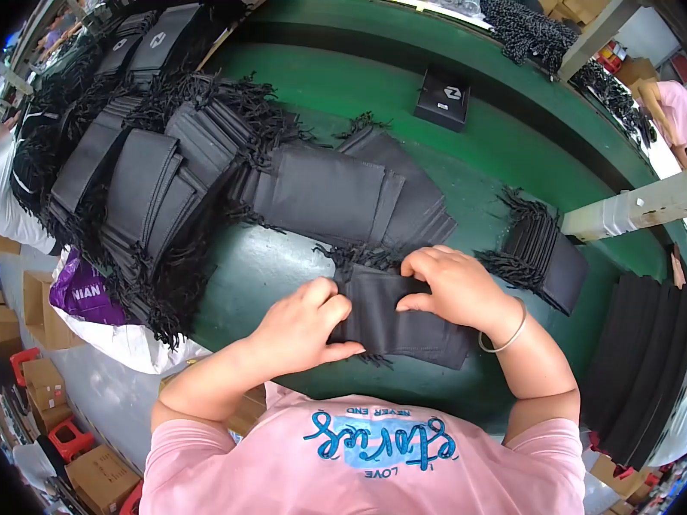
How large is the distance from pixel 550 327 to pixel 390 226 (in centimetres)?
33.2

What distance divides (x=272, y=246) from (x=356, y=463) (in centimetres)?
28.9

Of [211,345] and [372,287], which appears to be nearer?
[372,287]

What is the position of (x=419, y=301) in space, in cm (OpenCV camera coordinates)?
(9.0, 5.2, 30.0)

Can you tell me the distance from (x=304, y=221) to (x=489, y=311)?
239mm

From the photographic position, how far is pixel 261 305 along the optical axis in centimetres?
35.0

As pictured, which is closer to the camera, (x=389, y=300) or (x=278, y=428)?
(x=278, y=428)

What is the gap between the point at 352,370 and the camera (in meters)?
0.34

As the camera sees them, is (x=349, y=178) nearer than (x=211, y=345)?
Yes

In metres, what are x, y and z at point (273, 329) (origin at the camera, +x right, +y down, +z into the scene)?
(-0.076, 0.078, 0.270)

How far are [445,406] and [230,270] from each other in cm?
37.5

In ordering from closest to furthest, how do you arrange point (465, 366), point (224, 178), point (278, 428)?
point (278, 428) < point (224, 178) < point (465, 366)

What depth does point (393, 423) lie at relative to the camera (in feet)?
0.80

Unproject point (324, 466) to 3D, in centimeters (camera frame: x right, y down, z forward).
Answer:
(-2.0, 18.9, 18.2)

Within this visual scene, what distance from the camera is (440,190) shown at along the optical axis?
347 mm

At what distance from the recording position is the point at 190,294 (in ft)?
1.08

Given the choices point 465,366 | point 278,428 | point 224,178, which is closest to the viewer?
point 278,428

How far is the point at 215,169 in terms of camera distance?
0.883 feet

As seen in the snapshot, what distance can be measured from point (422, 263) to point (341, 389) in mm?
207

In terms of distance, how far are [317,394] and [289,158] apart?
320mm

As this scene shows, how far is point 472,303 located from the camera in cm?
25.0

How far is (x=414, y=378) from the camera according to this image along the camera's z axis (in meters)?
0.34

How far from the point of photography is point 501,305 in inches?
9.55
